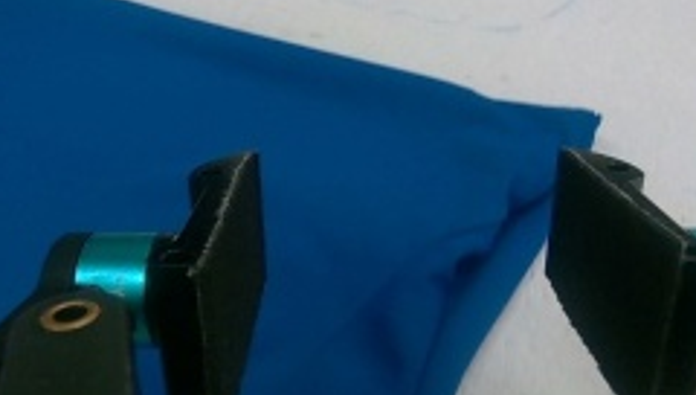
The distance from the camera to the spot at pixel (47, 332) is 0.07 meters.
In the real scene, the spot at pixel (471, 236) and the spot at pixel (114, 338) are separated by 0.12 meters, point to point.
The spot at pixel (39, 146) lies at a distance from the spot at pixel (453, 257) of about 0.16 meters.
